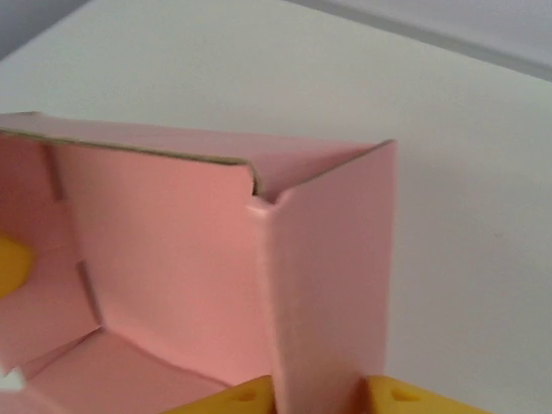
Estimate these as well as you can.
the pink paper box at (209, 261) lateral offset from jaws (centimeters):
left: 4.5
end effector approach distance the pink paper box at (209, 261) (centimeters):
6.4
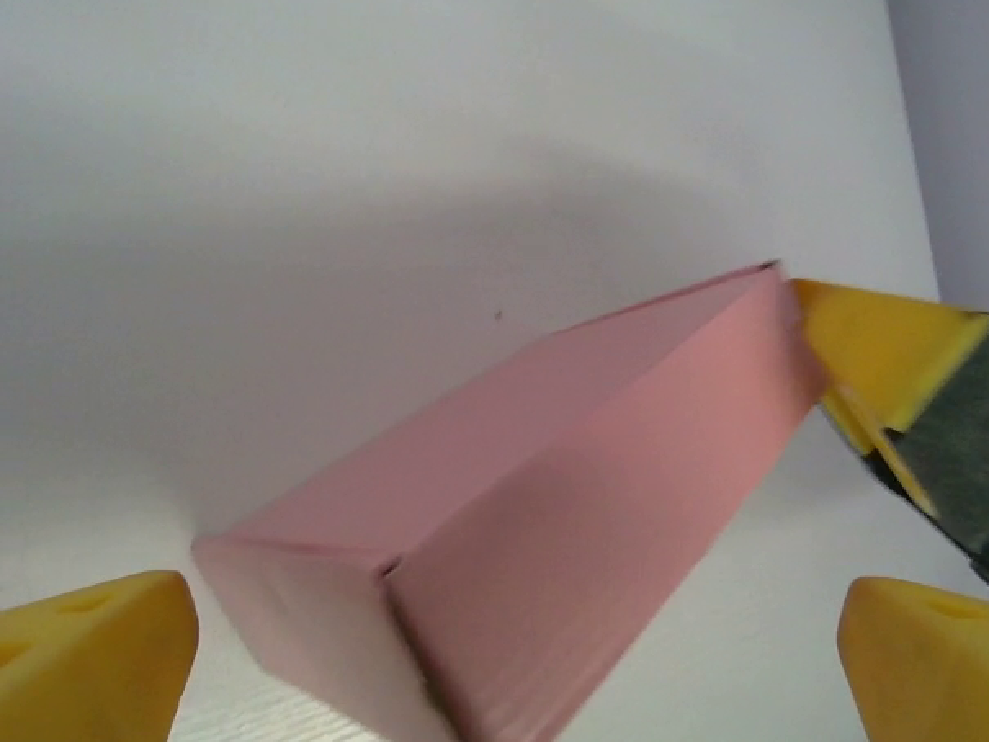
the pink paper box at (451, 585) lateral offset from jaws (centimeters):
left: 1.2
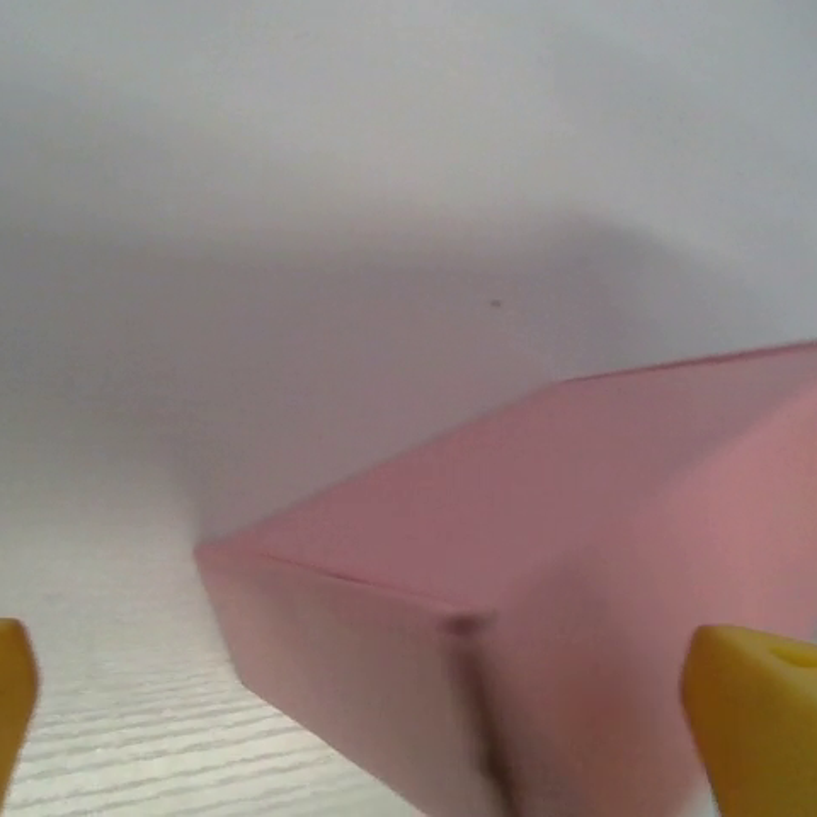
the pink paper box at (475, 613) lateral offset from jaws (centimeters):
right: 1.3
